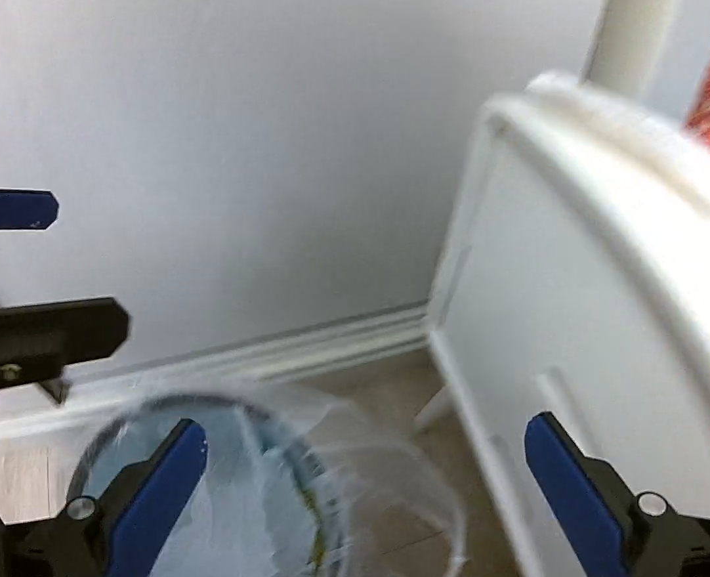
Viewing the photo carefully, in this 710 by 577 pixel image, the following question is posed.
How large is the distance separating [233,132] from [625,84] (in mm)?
494

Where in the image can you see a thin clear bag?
(401,510)

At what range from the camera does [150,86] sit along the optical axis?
306 mm

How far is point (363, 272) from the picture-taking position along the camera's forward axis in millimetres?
583

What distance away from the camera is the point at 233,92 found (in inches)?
13.34

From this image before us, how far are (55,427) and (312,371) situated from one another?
517mm

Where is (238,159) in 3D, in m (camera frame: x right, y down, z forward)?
(-0.123, -0.137, 0.396)

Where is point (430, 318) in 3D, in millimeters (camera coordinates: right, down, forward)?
(82, 33, 432)

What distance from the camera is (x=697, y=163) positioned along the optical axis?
16.5cm

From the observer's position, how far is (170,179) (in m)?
0.387

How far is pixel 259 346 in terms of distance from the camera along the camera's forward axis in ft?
2.060

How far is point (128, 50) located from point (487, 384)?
0.444 meters

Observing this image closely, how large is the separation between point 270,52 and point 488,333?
319 millimetres

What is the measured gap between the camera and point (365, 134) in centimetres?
41.6

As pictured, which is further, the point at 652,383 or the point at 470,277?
the point at 470,277

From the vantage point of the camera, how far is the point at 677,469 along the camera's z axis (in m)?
0.126

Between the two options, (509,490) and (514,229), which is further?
(509,490)

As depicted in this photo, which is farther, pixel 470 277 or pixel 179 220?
pixel 179 220
